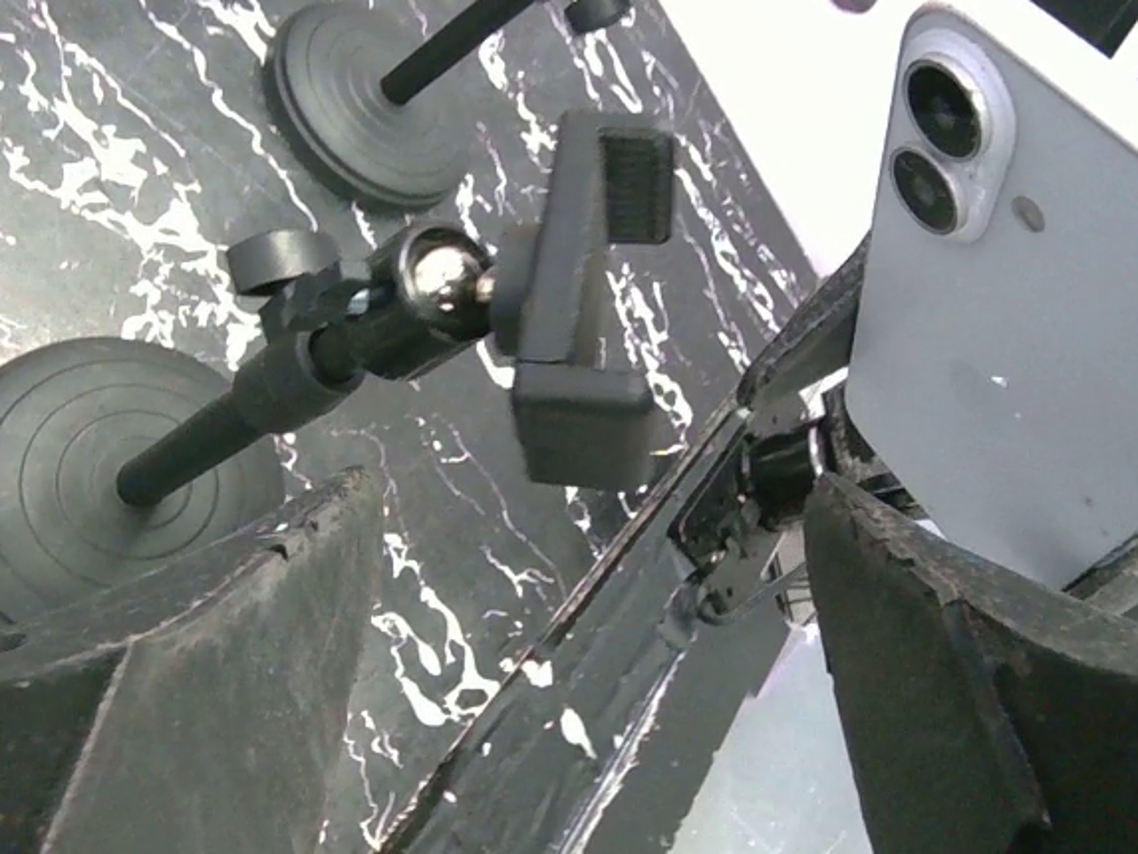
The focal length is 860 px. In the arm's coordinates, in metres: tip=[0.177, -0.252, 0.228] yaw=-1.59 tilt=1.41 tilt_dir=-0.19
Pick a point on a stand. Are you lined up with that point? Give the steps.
Stand: at (76, 477)
Going straight down, the gripper lands at: (590, 487)
Offset right in the picture ~ -0.031 m
Offset up in the picture ~ 0.047 m
Picture right, in the arm's axes = (cos(yaw), sin(yaw)) = (cos(-1.59), sin(-1.59)) = (-0.019, -1.000)
Picture up, in the arm's axes = (-sin(yaw), cos(yaw)) = (1.000, -0.019)
Move = offset right * picture right + offset up * picture up = -0.031 * (-0.019, -1.000) + 0.047 * (1.000, -0.019) = (0.048, 0.030) m
Target = tip + move = (0.177, -0.252) + (0.048, 0.030) = (0.225, -0.222) m
Length of the move = sqrt(0.048**2 + 0.030**2) = 0.057 m
Lined up (within 0.02 m)? 0.057 >= 0.02, so no
